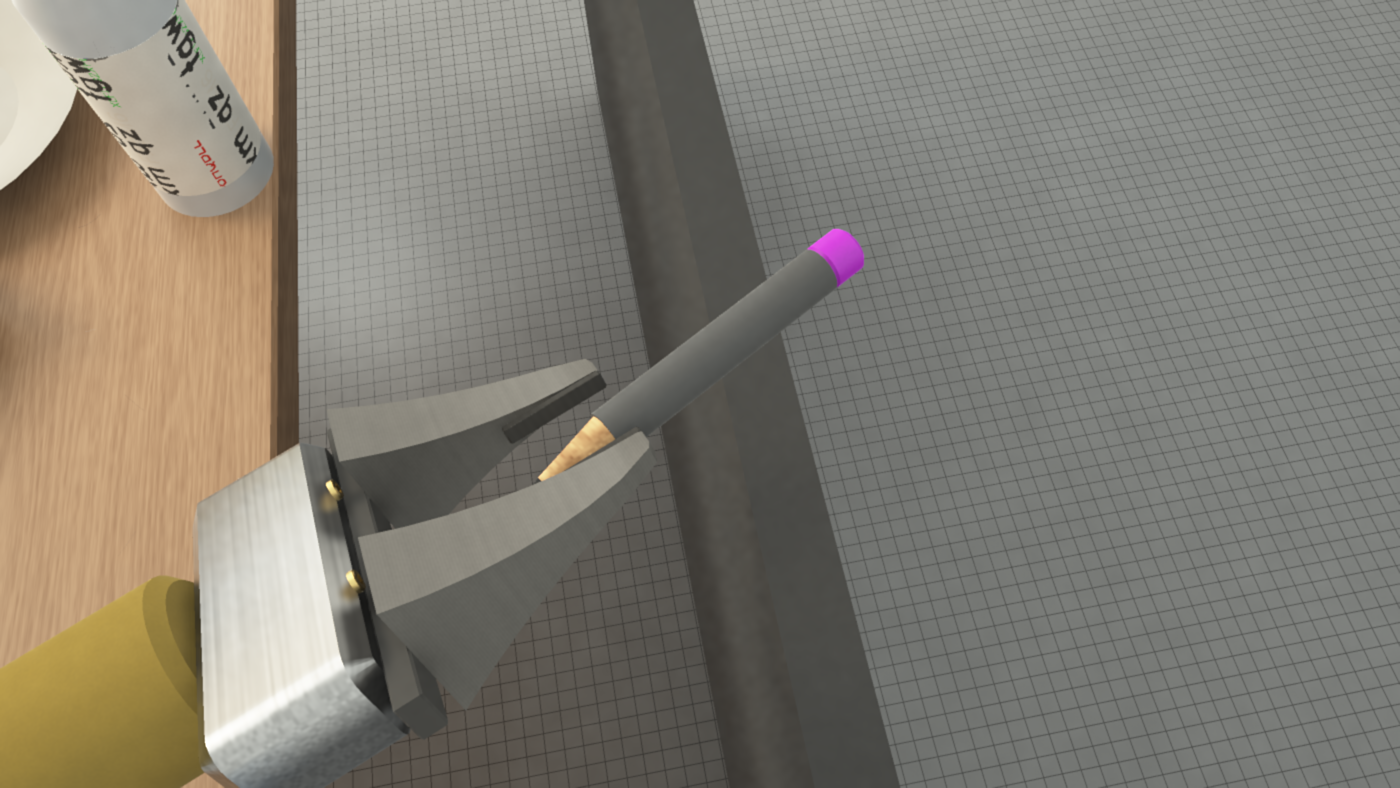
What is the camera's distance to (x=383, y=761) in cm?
92.7

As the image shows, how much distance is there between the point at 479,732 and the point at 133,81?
0.697m

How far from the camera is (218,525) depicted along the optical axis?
23.5cm

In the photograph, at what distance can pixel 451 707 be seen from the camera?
3.110ft

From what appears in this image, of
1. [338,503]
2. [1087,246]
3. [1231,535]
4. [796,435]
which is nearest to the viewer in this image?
[338,503]

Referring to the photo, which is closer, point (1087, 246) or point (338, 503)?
point (338, 503)

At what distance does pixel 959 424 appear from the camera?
1.071 m

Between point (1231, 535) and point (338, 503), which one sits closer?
point (338, 503)

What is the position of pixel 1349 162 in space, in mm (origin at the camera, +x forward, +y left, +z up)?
(1221, -773, 276)

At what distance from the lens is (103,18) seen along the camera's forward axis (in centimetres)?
36.2

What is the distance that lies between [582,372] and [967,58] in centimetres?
120.4

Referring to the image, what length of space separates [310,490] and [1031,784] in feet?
2.755

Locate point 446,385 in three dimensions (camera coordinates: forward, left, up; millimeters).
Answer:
(1105, 273, 9)

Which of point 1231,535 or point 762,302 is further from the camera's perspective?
point 1231,535

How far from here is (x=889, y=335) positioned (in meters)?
1.123

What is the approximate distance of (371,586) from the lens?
0.193 meters

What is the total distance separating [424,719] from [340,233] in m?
1.108

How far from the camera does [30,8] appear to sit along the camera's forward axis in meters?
0.359

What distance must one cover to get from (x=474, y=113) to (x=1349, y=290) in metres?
1.041

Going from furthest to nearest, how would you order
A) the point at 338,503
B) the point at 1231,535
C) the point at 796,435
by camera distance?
1. the point at 1231,535
2. the point at 796,435
3. the point at 338,503

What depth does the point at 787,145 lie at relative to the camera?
4.101 feet

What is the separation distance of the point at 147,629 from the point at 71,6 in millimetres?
261

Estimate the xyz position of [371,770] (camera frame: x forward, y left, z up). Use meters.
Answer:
(0.924, 0.296, -0.339)
